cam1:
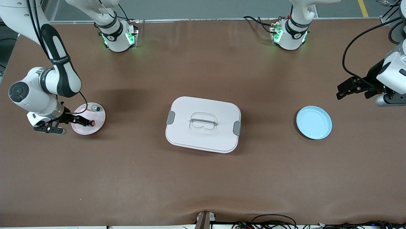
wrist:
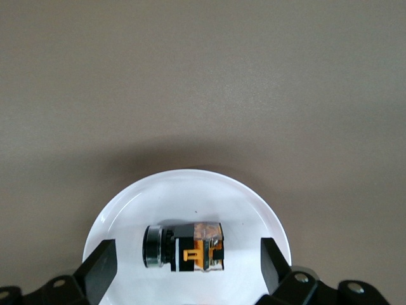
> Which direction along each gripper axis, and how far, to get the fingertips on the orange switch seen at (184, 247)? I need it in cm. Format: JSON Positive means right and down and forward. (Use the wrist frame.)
{"right_cm": -0.5, "down_cm": 2.1, "forward_cm": 3.4}
